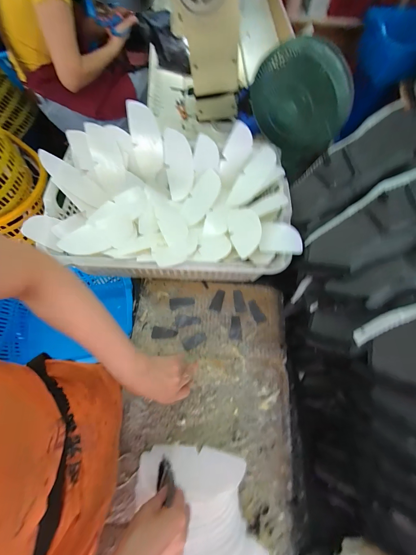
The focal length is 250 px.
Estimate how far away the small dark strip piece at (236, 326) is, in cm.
56.5
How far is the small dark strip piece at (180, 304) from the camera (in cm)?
57.5
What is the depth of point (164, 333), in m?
0.54
